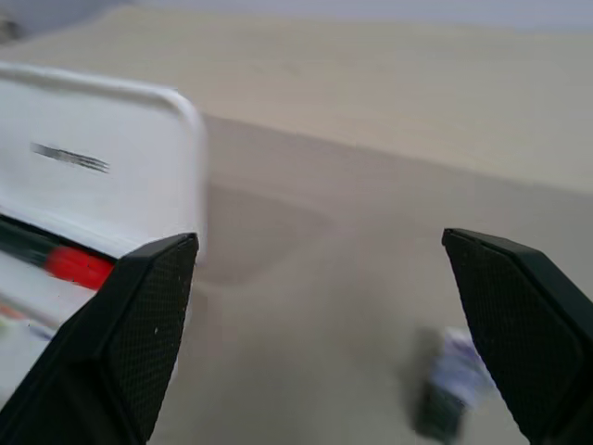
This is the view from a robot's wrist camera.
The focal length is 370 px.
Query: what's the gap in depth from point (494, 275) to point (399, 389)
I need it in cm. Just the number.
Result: 8.5
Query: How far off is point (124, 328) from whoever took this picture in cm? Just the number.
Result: 6.1
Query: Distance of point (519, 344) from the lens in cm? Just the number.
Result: 7.0
